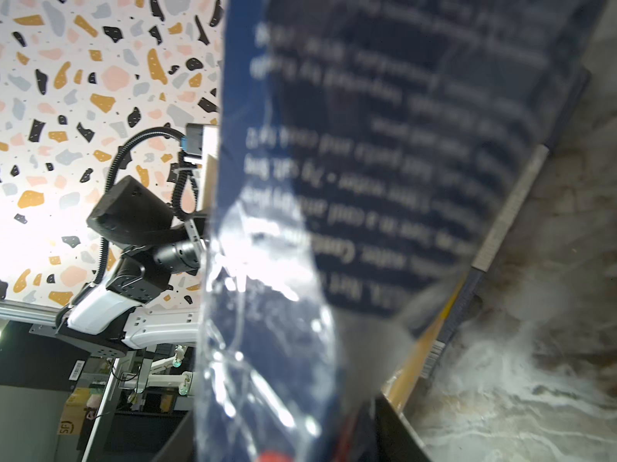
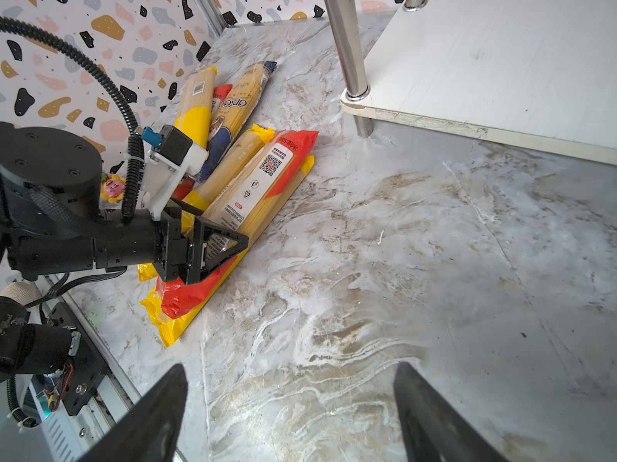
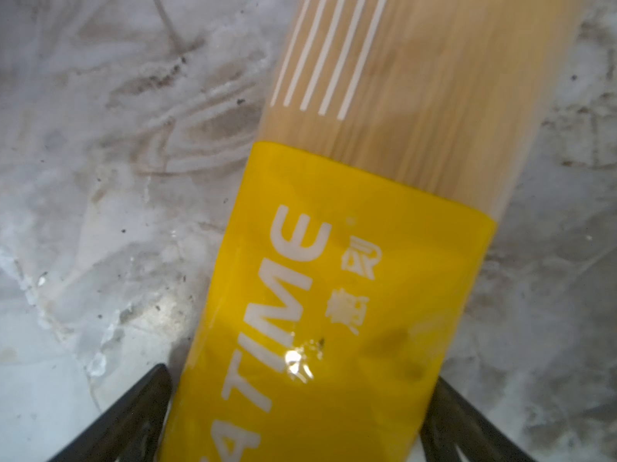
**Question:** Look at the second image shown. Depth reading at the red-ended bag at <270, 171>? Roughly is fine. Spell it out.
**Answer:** thirty-three centimetres

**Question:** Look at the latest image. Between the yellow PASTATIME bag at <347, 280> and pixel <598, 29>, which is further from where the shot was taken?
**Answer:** pixel <598, 29>

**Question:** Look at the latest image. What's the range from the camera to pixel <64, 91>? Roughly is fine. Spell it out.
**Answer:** nine centimetres

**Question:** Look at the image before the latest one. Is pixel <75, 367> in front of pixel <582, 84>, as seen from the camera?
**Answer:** no

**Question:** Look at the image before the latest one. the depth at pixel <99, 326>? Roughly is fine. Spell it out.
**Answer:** forty centimetres

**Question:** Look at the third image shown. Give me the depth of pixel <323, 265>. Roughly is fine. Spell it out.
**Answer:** seven centimetres

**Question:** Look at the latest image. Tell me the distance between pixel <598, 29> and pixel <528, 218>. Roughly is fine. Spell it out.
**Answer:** seven centimetres

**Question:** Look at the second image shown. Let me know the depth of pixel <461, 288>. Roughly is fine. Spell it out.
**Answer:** twenty-seven centimetres

